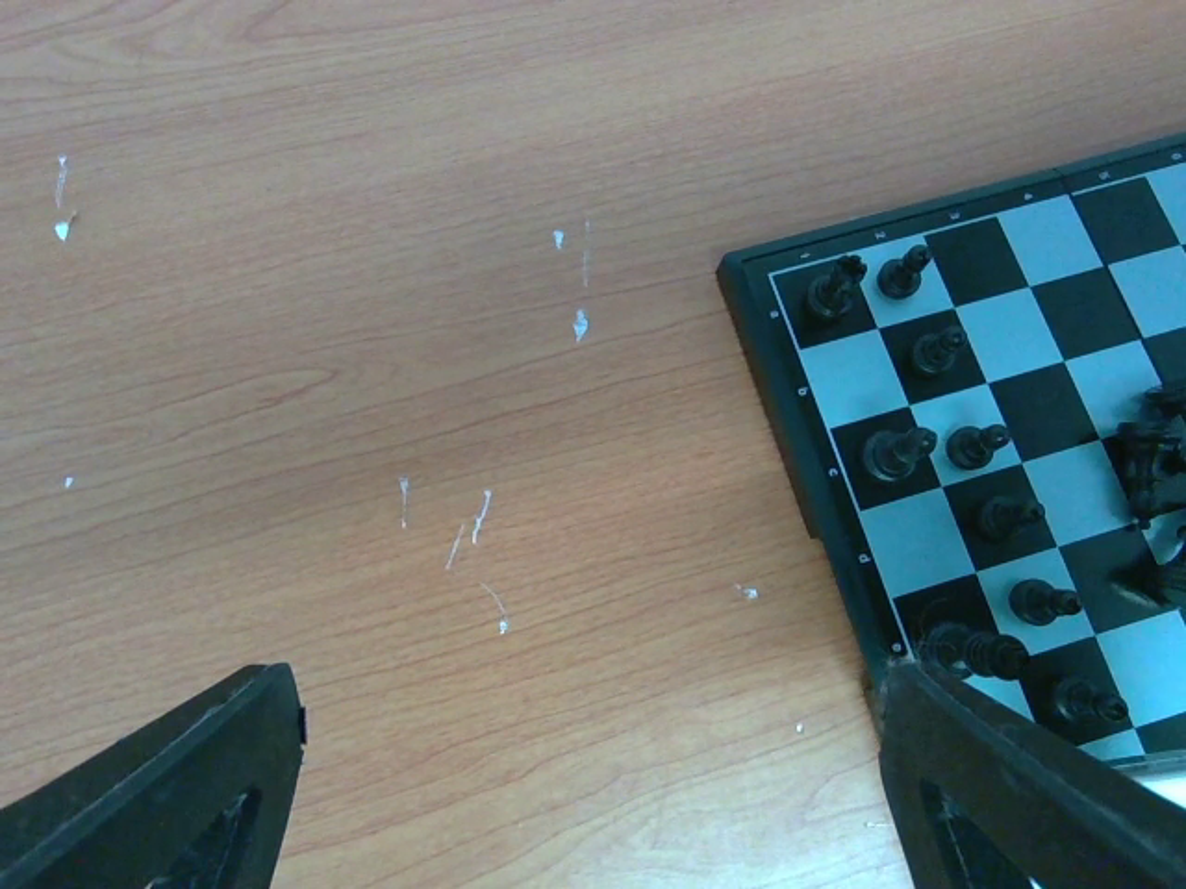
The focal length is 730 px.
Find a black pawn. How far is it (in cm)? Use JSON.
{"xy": [899, 278], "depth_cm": 26.9}
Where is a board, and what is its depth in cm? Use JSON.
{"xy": [1060, 263], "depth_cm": 27.9}
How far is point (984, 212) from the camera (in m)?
0.284
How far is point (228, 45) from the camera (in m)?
0.319
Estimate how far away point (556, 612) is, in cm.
26.5
